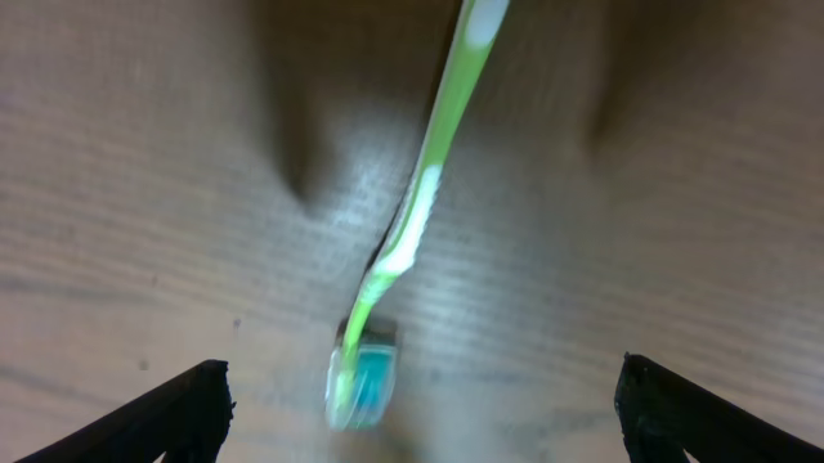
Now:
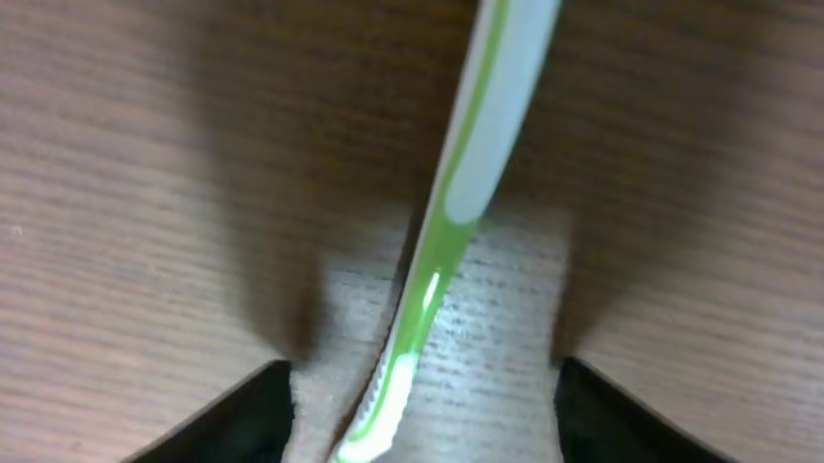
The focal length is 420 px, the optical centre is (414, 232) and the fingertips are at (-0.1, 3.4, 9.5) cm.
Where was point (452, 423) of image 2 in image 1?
[462, 256]
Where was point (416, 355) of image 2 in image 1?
[440, 168]
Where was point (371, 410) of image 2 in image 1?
[400, 225]
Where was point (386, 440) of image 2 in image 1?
[411, 253]
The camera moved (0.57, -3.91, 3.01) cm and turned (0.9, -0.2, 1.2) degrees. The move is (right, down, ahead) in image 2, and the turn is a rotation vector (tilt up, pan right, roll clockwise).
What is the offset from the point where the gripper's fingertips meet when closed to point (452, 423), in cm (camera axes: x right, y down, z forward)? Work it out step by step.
Match in image 1: (462, 256)
Lens distortion: small
With the camera's turn undone = (462, 256) rotated by (-0.9, 0.2, -1.2) degrees = (464, 262)
Parallax in y = 262 - 423 = -161 px
Pixels from centre = 262 - 232 = 30 px
Depth = (focal length * move down - pixels from centre * move ahead) / parallax = (420 * (-3.91) - 30 * 3.01) / (-161) = (-1642.2 - 90.3) / (-161) = -1732.5 / (-161) = 10.8 cm
Right of the camera = (x - centre x) * depth / focal length = (452 - 414) * 10.8 / 420 = 1.0 cm
Down from the camera = (y - centre y) * depth / focal length = (423 - 232) * 10.8 / 420 = 4.9 cm
From the fingertips = (right, down, depth) - fingertips = (1.0, 4.9, 10.8) - (-0.1, 3.4, 9.5) = (1.1, 1.5, 1.3) cm
Between the fingers? no
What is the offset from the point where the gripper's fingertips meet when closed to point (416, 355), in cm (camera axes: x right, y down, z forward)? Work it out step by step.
Match in image 1: (440, 168)
Lens distortion: small
With the camera's turn undone = (440, 168) rotated by (-0.9, 0.2, -1.2) degrees = (440, 174)
Parallax in y = 174 - 355 = -181 px
Pixels from centre = 174 - 232 = -58 px
Depth = (focal length * move down - pixels from centre * move ahead) / parallax = (420 * (-3.91) - (-58) * 3.01) / (-181) = (-1642.2 - (-174.58)) / (-181) = -1467.62 / (-181) = 8.1 cm
Right of the camera = (x - centre x) * depth / focal length = (416 - 414) * 8.1 / 420 = 0.0 cm
Down from the camera = (y - centre y) * depth / focal length = (355 - 232) * 8.1 / 420 = 2.4 cm
From the fingertips = (right, down, depth) - fingertips = (0.0, 2.4, 8.1) - (-0.1, 3.4, 9.5) = (0.1, -1.0, -1.4) cm
Between the fingers? maybe
